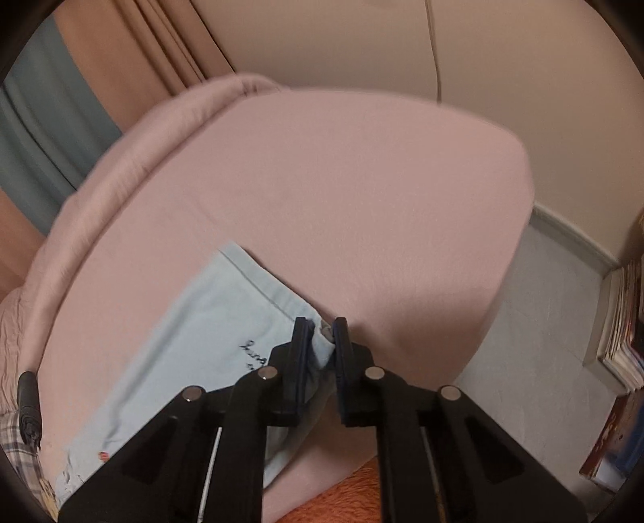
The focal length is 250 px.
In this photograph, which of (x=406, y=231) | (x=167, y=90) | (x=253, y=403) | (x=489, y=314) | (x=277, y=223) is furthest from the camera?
(x=167, y=90)

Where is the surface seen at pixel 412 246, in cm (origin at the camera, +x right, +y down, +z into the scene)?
(7.1, -1.5, 18.1)

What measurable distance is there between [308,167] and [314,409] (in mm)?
246

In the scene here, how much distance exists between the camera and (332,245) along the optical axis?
0.20 metres

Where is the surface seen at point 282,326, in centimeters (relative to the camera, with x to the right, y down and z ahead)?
(-2.4, 3.9, 15.3)

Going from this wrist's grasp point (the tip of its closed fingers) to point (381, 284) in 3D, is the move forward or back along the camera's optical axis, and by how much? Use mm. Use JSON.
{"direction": "forward", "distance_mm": 43}

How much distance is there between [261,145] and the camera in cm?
34.2

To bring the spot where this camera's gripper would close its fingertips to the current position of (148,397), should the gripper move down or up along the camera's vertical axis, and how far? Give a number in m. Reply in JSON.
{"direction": "down", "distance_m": 0.073}

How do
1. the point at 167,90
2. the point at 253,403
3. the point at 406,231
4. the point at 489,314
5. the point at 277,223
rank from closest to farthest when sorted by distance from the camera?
the point at 253,403
the point at 489,314
the point at 406,231
the point at 277,223
the point at 167,90

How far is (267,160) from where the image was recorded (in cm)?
31.0

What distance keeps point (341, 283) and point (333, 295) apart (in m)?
0.01

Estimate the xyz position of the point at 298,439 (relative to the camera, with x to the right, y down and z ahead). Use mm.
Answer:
(-12, 98, 114)

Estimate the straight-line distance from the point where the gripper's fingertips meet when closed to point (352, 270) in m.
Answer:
0.07

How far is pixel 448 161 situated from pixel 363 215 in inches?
4.74

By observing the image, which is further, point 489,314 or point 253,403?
point 489,314

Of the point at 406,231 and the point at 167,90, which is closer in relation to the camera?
the point at 406,231

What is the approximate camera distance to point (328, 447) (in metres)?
0.12

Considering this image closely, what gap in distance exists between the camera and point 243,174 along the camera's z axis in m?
0.31

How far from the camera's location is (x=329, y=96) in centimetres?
38.5

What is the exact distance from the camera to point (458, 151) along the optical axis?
22.7 cm

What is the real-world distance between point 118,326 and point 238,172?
0.878 feet

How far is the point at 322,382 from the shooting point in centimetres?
12.0

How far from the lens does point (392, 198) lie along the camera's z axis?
0.697 feet

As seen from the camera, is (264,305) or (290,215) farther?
(290,215)

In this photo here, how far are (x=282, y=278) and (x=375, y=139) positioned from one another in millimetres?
206

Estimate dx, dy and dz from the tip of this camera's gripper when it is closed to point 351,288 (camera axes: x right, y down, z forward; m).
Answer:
(0.022, -0.020, 0.048)

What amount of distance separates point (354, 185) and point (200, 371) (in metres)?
0.21
